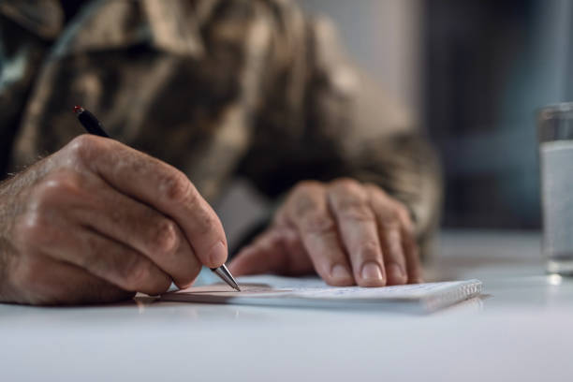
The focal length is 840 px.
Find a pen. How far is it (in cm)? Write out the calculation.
Pixel: (100, 132)
Edge pixels: (76, 106), (239, 291)
Apparent span = sqrt((239 - 76)^2 + (291 - 106)^2) = 247 px
True span ≈ 14.4 cm
Depth = focal length * true span / apparent span = 840 * 14.4 / 247 = 49.0 cm
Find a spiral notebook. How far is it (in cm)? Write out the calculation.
Pixel: (330, 293)
Edge pixels: (161, 296), (478, 293)
Apparent span = sqrt((478 - 161)^2 + (296 - 293)^2) = 317 px
True span ≈ 17.1 cm
Depth = focal length * true span / apparent span = 840 * 17.1 / 317 = 45.3 cm
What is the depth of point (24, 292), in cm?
45.8
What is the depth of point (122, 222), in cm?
44.9
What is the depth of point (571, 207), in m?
0.597
